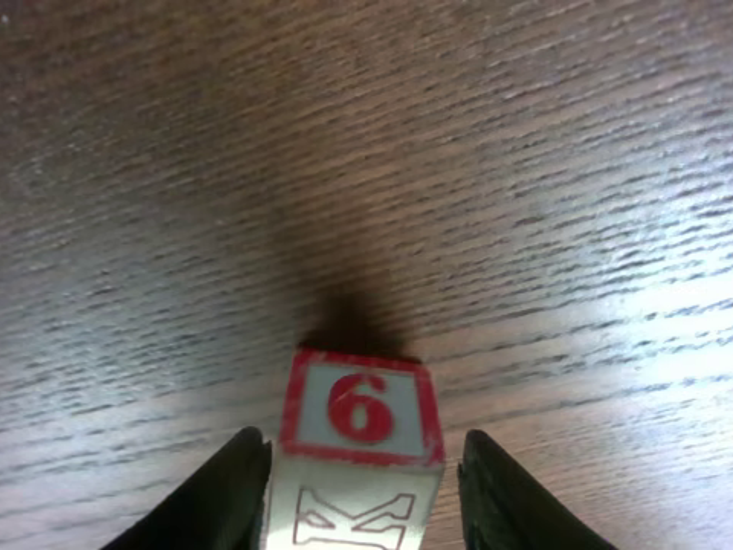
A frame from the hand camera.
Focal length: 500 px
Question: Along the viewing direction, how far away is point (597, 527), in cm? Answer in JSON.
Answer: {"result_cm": 13.5}

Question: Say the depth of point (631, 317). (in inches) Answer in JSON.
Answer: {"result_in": 4.1}

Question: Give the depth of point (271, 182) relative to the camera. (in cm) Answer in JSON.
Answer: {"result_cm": 9.2}

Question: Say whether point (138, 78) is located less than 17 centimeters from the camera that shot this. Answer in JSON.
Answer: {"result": true}

